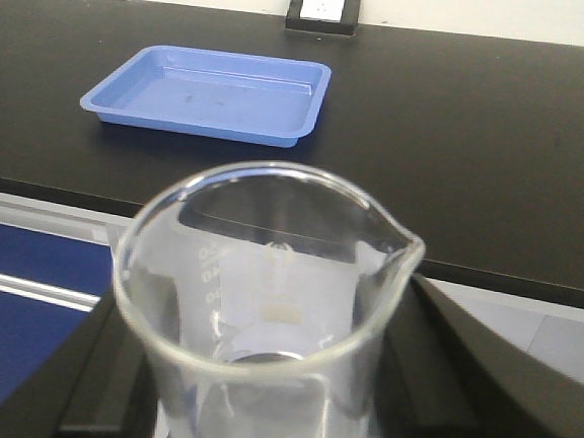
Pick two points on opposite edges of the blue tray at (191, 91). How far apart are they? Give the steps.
Real size ≈ 32.4 cm
Edges: (102, 81), (319, 107)
Size in pixels = √((319 - 102)² + (107 - 81)²) = 219 px
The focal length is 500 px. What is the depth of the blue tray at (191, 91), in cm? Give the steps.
Distance from the camera = focal length × real size / size in pixels = 500 × 32.4 / 219 = 74.0 cm
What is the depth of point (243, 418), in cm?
8.5
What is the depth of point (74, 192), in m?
0.58
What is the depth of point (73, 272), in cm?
71.3
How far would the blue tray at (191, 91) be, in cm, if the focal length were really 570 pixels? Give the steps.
Distance from the camera = focal length × real size / size in pixels = 570 × 32.4 / 219 = 84.3 cm
